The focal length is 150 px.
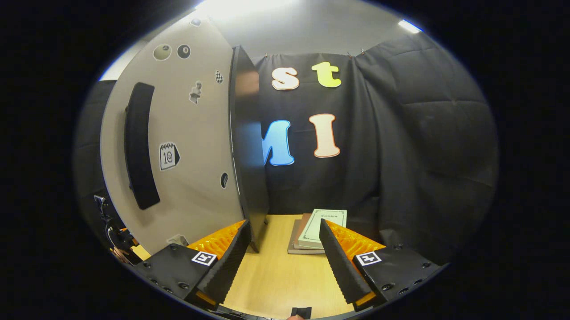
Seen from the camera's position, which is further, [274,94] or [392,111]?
[274,94]

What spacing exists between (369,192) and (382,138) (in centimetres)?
37.1

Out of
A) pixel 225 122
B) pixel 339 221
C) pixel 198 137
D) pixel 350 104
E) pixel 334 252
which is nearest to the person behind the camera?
pixel 334 252

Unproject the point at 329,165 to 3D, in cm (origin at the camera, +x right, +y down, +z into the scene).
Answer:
(25.3, 1.7, 79.8)

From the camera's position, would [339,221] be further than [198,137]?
Yes

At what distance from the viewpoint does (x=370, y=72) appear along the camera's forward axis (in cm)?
59.0

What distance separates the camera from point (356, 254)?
7.0cm

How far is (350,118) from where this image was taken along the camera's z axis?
2.467 feet

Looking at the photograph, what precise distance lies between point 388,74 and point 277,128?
769mm

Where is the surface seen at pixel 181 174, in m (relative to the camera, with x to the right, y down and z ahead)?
(-0.176, 0.021, 0.190)

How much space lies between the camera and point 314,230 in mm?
500

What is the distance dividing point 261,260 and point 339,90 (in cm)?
111.4

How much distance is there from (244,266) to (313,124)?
88.4 centimetres

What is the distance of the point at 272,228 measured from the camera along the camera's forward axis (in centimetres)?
68.4

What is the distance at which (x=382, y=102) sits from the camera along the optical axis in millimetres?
588

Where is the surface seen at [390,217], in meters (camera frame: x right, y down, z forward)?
(0.582, 0.347, 0.580)

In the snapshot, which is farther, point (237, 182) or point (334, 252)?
point (237, 182)

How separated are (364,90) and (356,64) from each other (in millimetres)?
265

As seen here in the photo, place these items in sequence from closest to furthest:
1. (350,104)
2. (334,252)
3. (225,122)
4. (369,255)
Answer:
(369,255)
(334,252)
(225,122)
(350,104)

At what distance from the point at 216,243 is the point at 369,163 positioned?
834mm

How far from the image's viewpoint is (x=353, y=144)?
2.467 ft

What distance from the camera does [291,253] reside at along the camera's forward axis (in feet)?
1.570

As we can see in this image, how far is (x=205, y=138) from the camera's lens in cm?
26.0
